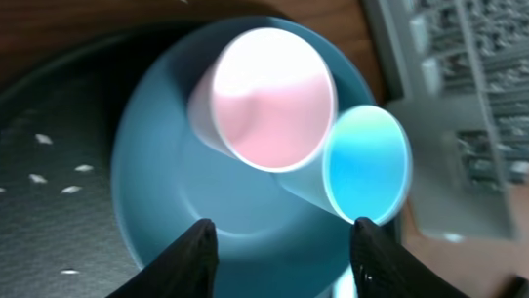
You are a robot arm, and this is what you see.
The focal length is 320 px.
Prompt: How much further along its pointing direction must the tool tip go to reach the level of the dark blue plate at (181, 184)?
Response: approx. 11 cm

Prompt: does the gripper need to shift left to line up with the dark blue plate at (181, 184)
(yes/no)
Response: yes

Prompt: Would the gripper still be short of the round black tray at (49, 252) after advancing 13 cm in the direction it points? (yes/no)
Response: no

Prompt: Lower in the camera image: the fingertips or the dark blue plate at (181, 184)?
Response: the fingertips

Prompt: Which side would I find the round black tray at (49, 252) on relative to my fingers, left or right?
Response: left

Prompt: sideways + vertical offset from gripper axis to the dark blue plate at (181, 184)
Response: left 7 cm / down 7 cm

